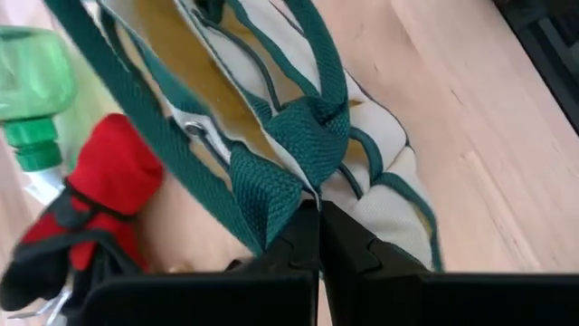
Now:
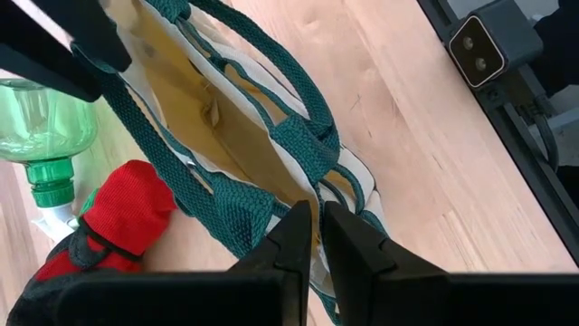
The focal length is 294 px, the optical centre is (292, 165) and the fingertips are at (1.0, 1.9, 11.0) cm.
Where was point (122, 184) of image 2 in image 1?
[105, 141]
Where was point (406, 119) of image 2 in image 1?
[419, 49]
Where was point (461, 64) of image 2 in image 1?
out of view
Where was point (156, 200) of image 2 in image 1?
[143, 157]
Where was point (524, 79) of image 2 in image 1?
out of view
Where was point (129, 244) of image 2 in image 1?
[119, 205]
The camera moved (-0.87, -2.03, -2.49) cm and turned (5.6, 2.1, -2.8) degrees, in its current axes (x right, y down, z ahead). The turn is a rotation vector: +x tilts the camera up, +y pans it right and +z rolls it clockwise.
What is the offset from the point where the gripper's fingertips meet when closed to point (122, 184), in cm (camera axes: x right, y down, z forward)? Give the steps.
Same point in image 1: (105, 141)
Lens distortion: small
With the camera's turn undone = (105, 141) rotated by (-5.6, -2.1, 2.8) degrees = (91, 160)
Parallax in x = 91 - 122 = -31 px
Pixels from centre = 91 - 292 = -201 px
Depth = (focal length * move right - pixels from centre * move ahead) / parallax = (294 * (-0.87) - (-201) * (-2.49)) / (-31) = (-255.78 - 500.49) / (-31) = -756.27 / (-31) = 24.4 cm
Right of the camera = (x - centre x) * depth / focal length = (122 - 292) * 24.4 / 294 = -14.1 cm
Down from the camera = (y - centre y) * depth / focal length = (184 - 165) * 24.4 / 294 = 1.6 cm
From the fingertips = (right, down, depth) - fingertips = (-14.1, 1.6, 24.4) - (1.0, 1.9, 11.0) = (-15.1, -0.3, 13.4) cm
If I closed now, would that point be between the fingertips? no
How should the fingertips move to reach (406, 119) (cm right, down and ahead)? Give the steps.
Same point in image 1: (419, 49)
Lens distortion: small
With the camera's turn undone = (419, 49) rotated by (-5.6, -2.1, 2.8) degrees = (407, 88)
Parallax in y = 88 - 119 = -31 px
Pixels from centre = 88 - 165 = -77 px
Depth = (focal length * move down - pixels from centre * move ahead) / parallax = (294 * (-2.03) - (-77) * (-2.49)) / (-31) = (-596.82 - 191.73) / (-31) = -788.55 / (-31) = 25.4 cm
Right of the camera = (x - centre x) * depth / focal length = (406 - 292) * 25.4 / 294 = 9.8 cm
Down from the camera = (y - centre y) * depth / focal length = (119 - 165) * 25.4 / 294 = -4.0 cm
From the fingertips = (right, down, depth) - fingertips = (9.8, -4.0, 25.4) - (1.0, 1.9, 11.0) = (8.8, -5.9, 14.4) cm
If I closed now, would that point be between the fingertips? no
